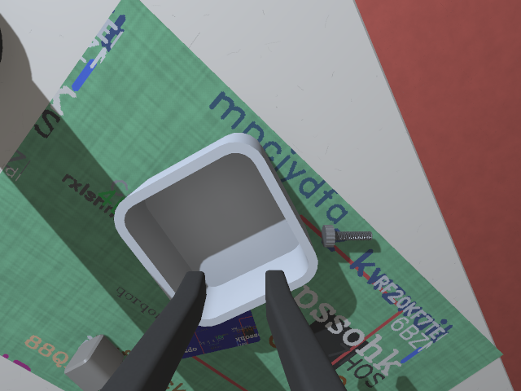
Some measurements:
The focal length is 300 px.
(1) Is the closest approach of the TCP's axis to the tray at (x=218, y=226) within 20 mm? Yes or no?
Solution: no
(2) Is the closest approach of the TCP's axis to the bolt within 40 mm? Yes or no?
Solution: no
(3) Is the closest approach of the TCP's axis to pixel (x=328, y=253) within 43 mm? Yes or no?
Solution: no
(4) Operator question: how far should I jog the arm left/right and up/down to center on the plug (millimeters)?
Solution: left 137 and down 152
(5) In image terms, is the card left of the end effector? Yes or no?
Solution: yes
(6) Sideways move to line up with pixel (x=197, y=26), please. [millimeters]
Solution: left 31
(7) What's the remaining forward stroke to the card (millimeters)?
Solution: 116
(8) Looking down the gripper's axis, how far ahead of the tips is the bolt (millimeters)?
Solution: 104
